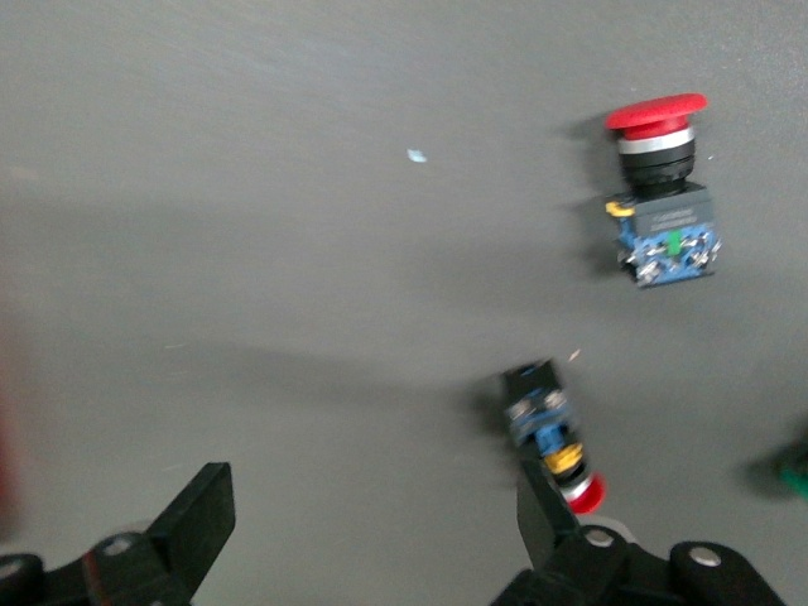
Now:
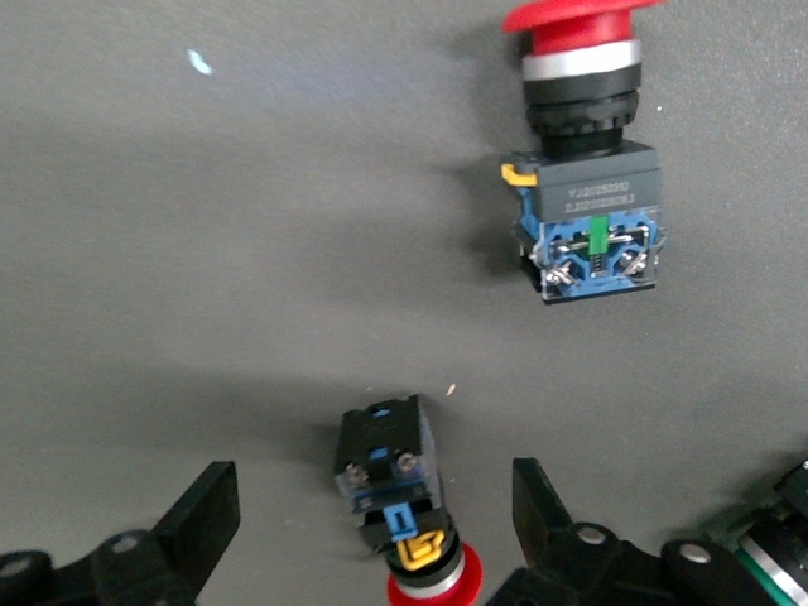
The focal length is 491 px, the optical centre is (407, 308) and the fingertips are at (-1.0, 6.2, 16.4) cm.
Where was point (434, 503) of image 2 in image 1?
[570, 428]
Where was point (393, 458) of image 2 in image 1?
[543, 395]
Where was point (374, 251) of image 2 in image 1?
[517, 264]
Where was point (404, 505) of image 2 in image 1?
[549, 429]
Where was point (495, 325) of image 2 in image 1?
[605, 307]
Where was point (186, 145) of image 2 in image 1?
[403, 204]
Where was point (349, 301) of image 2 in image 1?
[501, 298]
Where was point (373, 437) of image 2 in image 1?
[528, 384]
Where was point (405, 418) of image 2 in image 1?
[544, 374]
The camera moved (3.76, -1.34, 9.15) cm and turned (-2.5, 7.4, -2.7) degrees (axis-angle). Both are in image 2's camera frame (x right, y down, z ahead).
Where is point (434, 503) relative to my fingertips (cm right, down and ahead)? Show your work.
Same point in image 1: (570, 428)
Lens distortion: small
Corrected for the turn = (570, 428) rotated by (2.5, -7.4, 2.7) degrees = (496, 408)
Shift in y = 408 - 503 = -95 px
Pixels from centre = 408 - 308 = 100 px
Depth = (focal length * move down - pixels from centre * move ahead) / shift = (491 * (-1.34) - 100 * 9.15) / (-95) = (-657.94 - 915) / (-95) = -1572.94 / (-95) = 16.6 cm
Right of the camera = (x - centre x) * depth / focal length = (434 - 407) * 16.6 / 491 = 0.9 cm
Down from the camera = (y - centre y) * depth / focal length = (503 - 308) * 16.6 / 491 = 6.6 cm
Offset = (right, down, depth) - fingertips = (0.9, 6.6, 16.6) - (-1.0, 6.2, 16.4) = (1.9, 0.4, 0.2) cm
Between the fingers? yes
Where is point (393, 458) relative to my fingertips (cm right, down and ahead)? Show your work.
Same point in image 1: (543, 395)
Lens distortion: small
Corrected for the turn = (543, 395) rotated by (2.5, -7.4, 2.7) degrees = (472, 376)
Shift in y = 376 - 458 = -82 px
Pixels from centre = 376 - 308 = 68 px
Depth = (focal length * move down - pixels from centre * move ahead) / shift = (491 * (-1.34) - 68 * 9.15) / (-82) = (-657.94 - 622.2) / (-82) = -1280.14 / (-82) = 15.6 cm
Right of the camera = (x - centre x) * depth / focal length = (393 - 407) * 15.6 / 491 = -0.4 cm
Down from the camera = (y - centre y) * depth / focal length = (458 - 308) * 15.6 / 491 = 4.8 cm
Offset = (right, down, depth) - fingertips = (-0.4, 4.8, 15.6) - (-1.0, 6.2, 16.4) = (0.6, -1.4, -0.8) cm
Between the fingers? maybe
